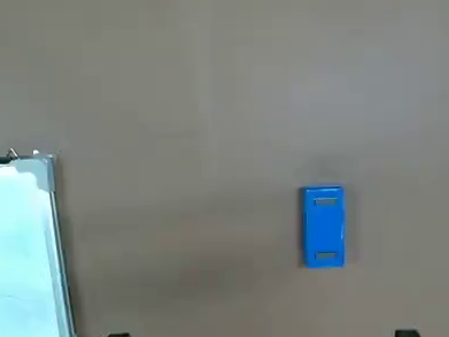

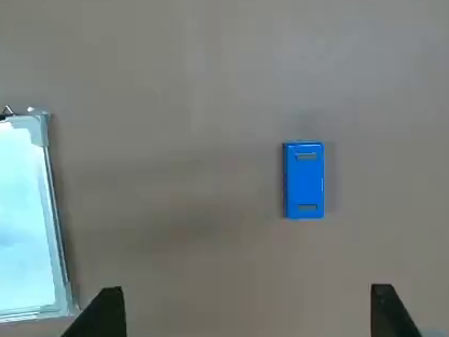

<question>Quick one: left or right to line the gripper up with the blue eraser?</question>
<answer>Right</answer>
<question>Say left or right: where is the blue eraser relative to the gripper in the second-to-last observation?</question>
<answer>Right</answer>
